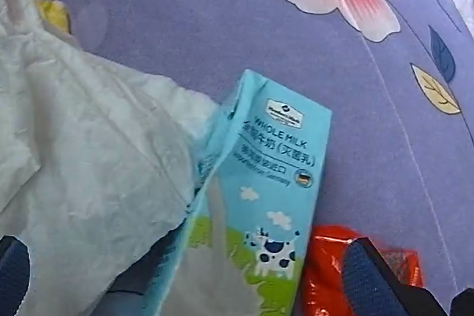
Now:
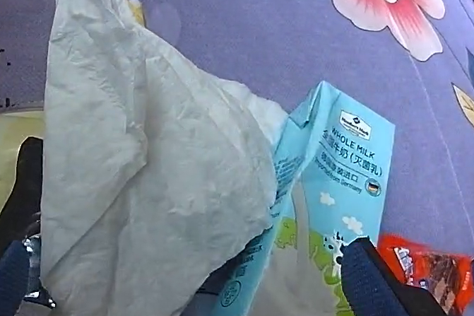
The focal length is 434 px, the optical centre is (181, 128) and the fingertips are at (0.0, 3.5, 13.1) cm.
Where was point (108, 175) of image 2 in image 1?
[1, 180]
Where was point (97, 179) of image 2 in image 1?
out of view
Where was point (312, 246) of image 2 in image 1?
[230, 245]
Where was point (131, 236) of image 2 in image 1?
[30, 240]
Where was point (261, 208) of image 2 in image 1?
[165, 209]
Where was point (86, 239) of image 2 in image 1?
out of view
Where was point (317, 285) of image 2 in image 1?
[236, 285]
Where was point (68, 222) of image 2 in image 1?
out of view
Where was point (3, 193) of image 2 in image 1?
out of view
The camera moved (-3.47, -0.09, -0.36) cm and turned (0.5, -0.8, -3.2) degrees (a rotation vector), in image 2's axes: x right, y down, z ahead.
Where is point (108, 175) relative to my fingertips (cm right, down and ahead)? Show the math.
Same point in image 1: (1, 180)
Lens distortion: too large to triangulate
Depth ≈ 13.6 cm
Right of the camera = (x − centre x) × depth ÷ focal length = (108 − 181) × 13.6 ÷ 434 = -2.3 cm
Down from the camera = (y − centre y) × depth ÷ focal length = (175 − 128) × 13.6 ÷ 434 = 1.5 cm
Offset = (right, down, depth) − fingertips = (-2.3, 1.5, 13.6) − (0.0, 3.5, 13.1) = (-2.3, -2.0, 0.5) cm
Would the fingertips close on that exact spot? maybe
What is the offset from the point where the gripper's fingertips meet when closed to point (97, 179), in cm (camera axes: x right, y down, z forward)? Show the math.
Same point in image 1: out of view, so can't triangulate
Depth ≈ 13.5 cm
Right of the camera = (x − centre x) × depth ÷ focal length = (97 − 181) × 13.5 ÷ 434 = -2.6 cm
Down from the camera = (y − centre y) × depth ÷ focal length = (179 − 128) × 13.5 ÷ 434 = 1.6 cm
Offset = (right, down, depth) − fingertips = (-2.6, 1.6, 13.5) − (0.0, 3.5, 13.1) = (-2.6, -1.9, 0.4) cm
Would the fingertips close on that exact spot? maybe
